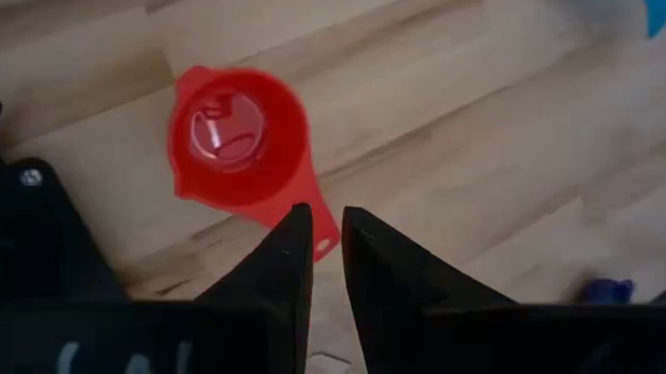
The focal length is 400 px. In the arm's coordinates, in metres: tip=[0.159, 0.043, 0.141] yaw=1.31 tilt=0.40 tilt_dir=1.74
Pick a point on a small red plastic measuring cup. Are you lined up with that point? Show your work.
Small red plastic measuring cup: at (239, 144)
Where the gripper would land: (226, 144)
Error right in the picture ≈ 0.008 m
Error up in the picture ≈ -0.001 m
Picture right, in the arm's axes = (cos(yaw), sin(yaw)) = (cos(1.31), sin(1.31)) = (0.258, 0.966)
Picture up, in the arm's axes = (-sin(yaw), cos(yaw)) = (-0.966, 0.258)
Move = error right · picture right + error up · picture up = 0.008 · (0.258, 0.966) + (-0.001) · (-0.966, 0.258) = (0.003, 0.007) m
New position = tip + move = (0.159, 0.043) + (0.003, 0.007) = (0.162, 0.050) m
Distance to move = √(0.003² + 0.007²) = 0.008 m
Lined up (within 0.02 m)? 0.008 < 0.02, so yes
